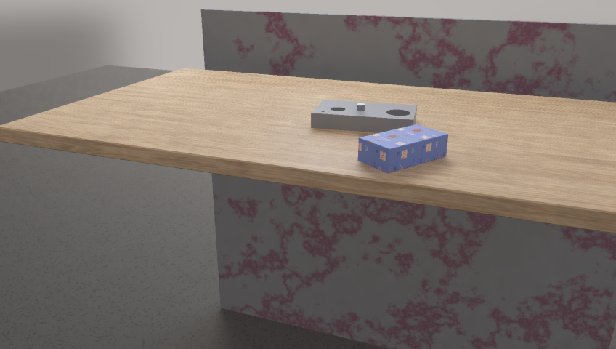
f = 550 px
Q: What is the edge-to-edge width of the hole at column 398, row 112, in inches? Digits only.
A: 1.8
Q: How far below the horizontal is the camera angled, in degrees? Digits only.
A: 21
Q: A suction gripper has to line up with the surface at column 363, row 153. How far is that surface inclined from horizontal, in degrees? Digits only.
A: 90
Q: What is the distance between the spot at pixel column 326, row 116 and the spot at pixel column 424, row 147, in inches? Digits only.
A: 9.4
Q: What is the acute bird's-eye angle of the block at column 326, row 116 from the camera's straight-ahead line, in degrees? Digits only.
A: 76
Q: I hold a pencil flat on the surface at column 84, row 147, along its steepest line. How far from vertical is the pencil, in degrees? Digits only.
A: 0
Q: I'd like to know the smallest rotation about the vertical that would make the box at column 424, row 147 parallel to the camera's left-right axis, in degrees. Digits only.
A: 36
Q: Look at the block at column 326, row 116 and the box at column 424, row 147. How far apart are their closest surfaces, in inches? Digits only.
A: 2.4
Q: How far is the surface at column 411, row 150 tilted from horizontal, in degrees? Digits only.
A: 90
